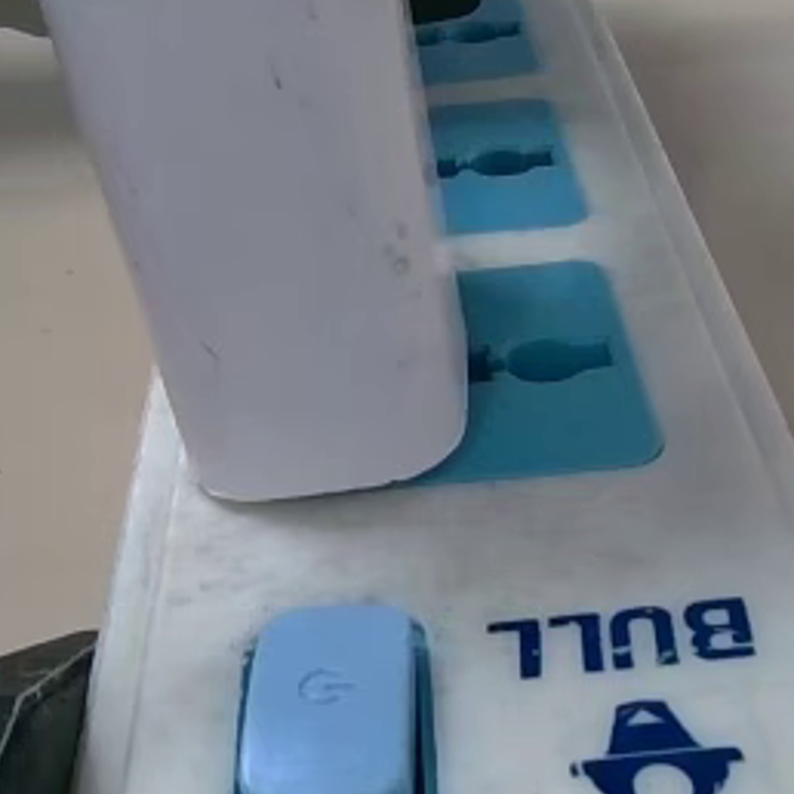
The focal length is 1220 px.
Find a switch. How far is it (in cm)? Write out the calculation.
Position in the image: (324, 780)
Opposite edges: (241, 727), (417, 727)
Size in pixels = 417 - 241 = 176 px
Real size ≈ 1.1 cm
Depth = focal length × real size / size in pixels = 1220 × 1.1 / 176 = 7.6 cm
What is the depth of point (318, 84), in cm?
8.0
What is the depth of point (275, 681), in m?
0.078
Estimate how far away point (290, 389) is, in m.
0.091
